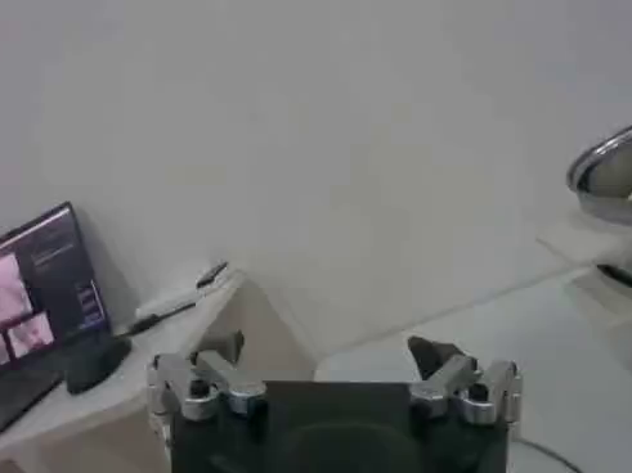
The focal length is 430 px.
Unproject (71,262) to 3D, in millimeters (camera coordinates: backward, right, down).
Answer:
(-759, -445, 48)

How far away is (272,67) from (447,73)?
0.857ft

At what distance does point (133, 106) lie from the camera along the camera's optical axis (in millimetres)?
704

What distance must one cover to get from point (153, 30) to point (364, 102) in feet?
1.16

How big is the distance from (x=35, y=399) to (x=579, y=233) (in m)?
0.67

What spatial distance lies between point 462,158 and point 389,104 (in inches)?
5.43

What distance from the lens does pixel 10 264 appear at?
2.603 ft

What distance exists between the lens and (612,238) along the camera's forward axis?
0.30 meters

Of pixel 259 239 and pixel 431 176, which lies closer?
pixel 431 176

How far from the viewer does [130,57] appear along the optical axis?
683 millimetres

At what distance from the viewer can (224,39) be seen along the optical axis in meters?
0.65

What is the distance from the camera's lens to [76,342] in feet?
2.48

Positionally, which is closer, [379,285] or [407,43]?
[407,43]

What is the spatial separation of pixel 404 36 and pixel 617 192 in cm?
35.2

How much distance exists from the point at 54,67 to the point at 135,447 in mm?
744

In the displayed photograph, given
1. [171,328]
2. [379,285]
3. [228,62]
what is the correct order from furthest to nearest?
[379,285]
[228,62]
[171,328]

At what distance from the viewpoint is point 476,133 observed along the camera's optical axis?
63.4 cm

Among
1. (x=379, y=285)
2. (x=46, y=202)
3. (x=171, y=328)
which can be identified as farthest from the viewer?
(x=46, y=202)

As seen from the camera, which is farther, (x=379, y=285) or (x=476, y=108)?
(x=379, y=285)

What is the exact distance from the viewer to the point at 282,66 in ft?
2.13

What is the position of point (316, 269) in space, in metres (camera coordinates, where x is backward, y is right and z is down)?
(-0.731, 0.000, 0.056)

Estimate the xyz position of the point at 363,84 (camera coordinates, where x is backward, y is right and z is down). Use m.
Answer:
(-0.639, 0.071, -0.229)

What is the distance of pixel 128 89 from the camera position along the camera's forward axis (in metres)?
0.70
